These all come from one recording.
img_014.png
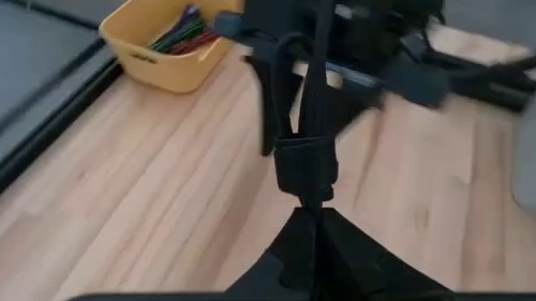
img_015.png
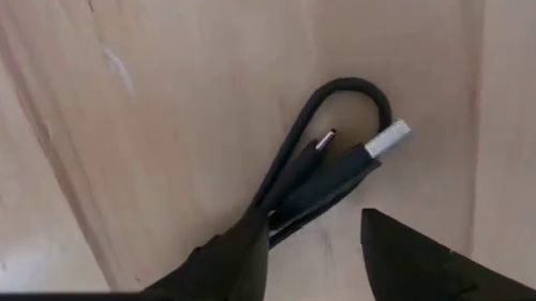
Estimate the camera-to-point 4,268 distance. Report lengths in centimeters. The camera is 13.9 centimetres from point 4,268.
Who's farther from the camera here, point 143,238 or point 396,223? My answer is point 143,238.
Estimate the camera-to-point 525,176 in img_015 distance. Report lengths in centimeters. I'd say 11.6 centimetres.
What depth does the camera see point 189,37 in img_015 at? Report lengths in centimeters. Estimated at 10.5 centimetres.
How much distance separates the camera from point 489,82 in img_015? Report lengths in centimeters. Point 489,82 in img_015 sits about 10.5 centimetres away.
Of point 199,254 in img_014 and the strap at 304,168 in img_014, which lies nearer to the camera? The strap at 304,168 in img_014 is closest.
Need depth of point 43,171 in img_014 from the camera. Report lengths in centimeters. Point 43,171 in img_014 sits about 43.9 centimetres away.
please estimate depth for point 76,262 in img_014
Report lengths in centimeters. Its depth is about 37.1 centimetres.
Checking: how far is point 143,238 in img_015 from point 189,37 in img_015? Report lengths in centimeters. About 7.5 centimetres.
